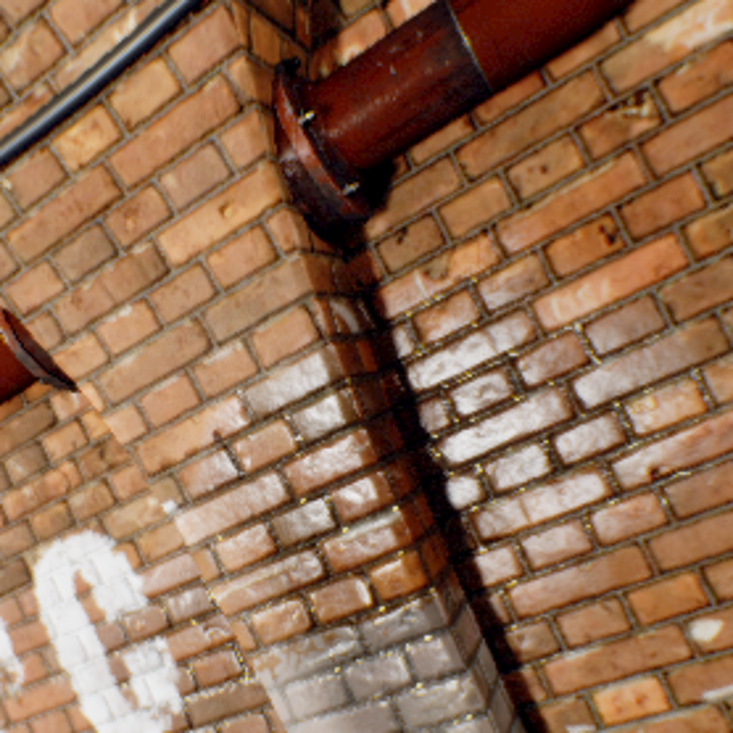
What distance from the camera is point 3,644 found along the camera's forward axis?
2.36 m

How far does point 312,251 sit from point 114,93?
0.51 metres

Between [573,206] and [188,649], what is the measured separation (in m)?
1.44

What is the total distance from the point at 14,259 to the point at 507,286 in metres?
1.09

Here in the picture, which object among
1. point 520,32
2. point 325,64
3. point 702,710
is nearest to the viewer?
point 520,32

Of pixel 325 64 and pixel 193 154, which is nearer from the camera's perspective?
pixel 193 154

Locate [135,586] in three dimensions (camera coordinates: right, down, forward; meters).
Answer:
(-0.64, 0.61, 2.21)

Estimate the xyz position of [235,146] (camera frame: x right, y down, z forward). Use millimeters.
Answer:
(-271, -430, 1699)

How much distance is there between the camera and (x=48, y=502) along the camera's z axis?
2284 mm

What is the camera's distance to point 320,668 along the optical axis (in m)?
1.84

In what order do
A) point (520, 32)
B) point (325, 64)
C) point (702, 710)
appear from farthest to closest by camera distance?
point (325, 64) → point (702, 710) → point (520, 32)

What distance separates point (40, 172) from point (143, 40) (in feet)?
1.23

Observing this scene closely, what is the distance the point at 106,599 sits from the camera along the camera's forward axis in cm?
224

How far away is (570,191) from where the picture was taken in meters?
1.86

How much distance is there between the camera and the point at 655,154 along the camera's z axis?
181 centimetres

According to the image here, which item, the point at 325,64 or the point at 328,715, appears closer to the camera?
the point at 328,715

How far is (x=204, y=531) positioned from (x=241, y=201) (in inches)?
29.0

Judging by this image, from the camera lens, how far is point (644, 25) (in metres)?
1.81

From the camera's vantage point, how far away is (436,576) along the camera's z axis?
5.97ft

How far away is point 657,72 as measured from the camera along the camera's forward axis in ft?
5.93

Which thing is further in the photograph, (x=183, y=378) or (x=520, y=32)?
(x=183, y=378)

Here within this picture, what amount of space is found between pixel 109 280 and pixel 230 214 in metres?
0.32

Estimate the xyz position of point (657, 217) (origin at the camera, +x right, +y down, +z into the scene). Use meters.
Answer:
(0.56, -0.28, 1.81)
